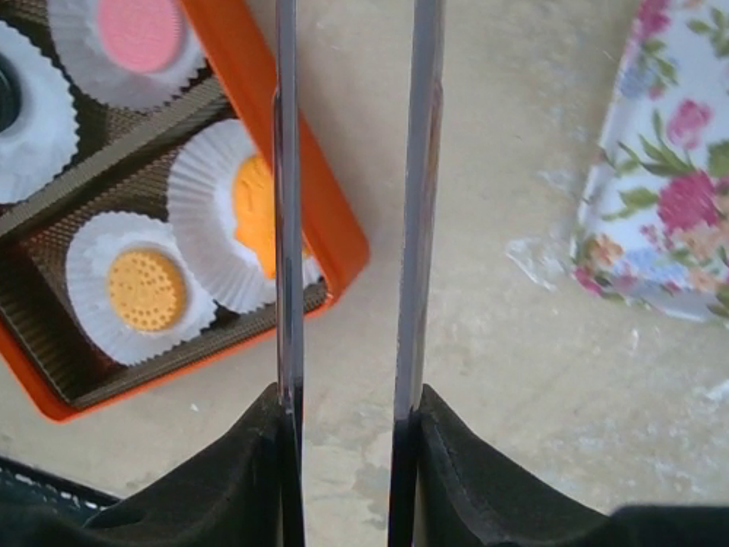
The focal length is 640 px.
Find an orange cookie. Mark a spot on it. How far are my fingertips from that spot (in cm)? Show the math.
Where the fingertips would meet: at (350, 393), depth ~ 15.0 cm
Orange cookie: at (146, 285), depth ~ 35.3 cm
Ahead = object depth - fingertip depth = 35.3 - 15.0 = 20.3 cm
Right of the fingertips ~ -11.6 cm
Down from the fingertips ~ -3.9 cm
Straight-line distance = sqrt(ahead**2 + right**2 + down**2) = sqrt(20.3**2 + (-11.6)**2 + (-3.9)**2) = 23.7 cm
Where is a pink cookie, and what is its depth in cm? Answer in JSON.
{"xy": [137, 8], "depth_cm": 29.7}
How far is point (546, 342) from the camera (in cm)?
32.3
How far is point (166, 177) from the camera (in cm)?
33.4
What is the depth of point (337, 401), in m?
0.370
